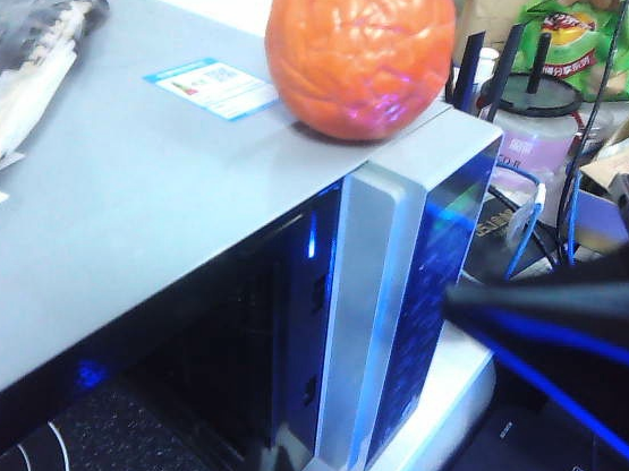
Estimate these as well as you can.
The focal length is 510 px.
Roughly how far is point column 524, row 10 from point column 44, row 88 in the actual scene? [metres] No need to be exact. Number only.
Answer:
0.73
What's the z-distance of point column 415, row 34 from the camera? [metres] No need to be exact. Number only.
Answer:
0.18
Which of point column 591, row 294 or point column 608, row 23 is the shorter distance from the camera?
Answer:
point column 591, row 294
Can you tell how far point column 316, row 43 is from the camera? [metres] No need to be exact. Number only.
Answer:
0.18
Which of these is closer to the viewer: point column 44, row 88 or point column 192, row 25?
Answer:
point column 44, row 88
